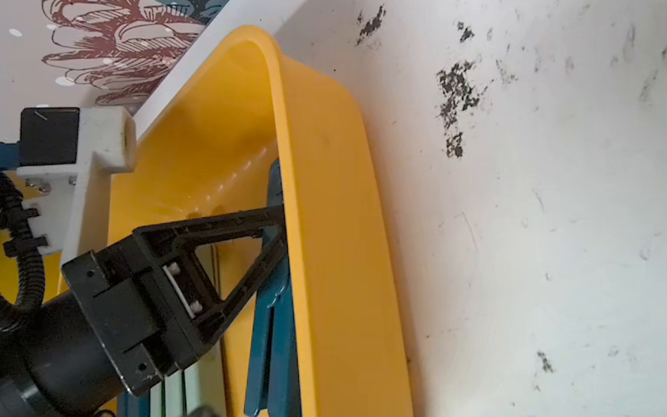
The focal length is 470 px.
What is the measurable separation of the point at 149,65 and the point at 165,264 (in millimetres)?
441

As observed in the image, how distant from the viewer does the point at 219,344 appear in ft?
1.27

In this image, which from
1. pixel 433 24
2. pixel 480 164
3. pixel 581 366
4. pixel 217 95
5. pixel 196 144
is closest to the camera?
pixel 581 366

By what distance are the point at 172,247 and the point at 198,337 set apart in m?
0.04

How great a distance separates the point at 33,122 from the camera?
0.926 feet

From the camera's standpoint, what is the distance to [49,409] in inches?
10.07

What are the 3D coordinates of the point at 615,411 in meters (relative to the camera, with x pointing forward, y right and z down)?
(0.159, 0.102, 0.069)

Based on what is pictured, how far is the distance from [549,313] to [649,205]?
0.06 metres

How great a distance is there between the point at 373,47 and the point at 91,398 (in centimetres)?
22.0

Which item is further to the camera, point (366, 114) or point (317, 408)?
point (366, 114)

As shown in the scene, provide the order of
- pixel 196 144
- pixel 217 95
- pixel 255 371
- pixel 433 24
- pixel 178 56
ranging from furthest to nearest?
1. pixel 178 56
2. pixel 196 144
3. pixel 217 95
4. pixel 255 371
5. pixel 433 24

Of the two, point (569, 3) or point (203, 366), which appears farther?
point (203, 366)

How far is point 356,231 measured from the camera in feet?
0.76

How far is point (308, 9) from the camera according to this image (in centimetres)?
35.3

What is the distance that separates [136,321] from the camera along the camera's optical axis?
0.24 m

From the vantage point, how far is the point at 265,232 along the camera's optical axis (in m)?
0.30

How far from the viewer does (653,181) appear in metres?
0.15

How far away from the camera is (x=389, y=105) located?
0.27 metres

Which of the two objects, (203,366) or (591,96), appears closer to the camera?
(591,96)

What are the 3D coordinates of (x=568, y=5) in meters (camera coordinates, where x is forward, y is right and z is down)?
(0.184, 0.102, -0.083)

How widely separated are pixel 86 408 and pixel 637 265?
25.4 centimetres

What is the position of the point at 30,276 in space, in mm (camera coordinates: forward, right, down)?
(275, -141, 28)

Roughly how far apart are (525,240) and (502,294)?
2.5 centimetres
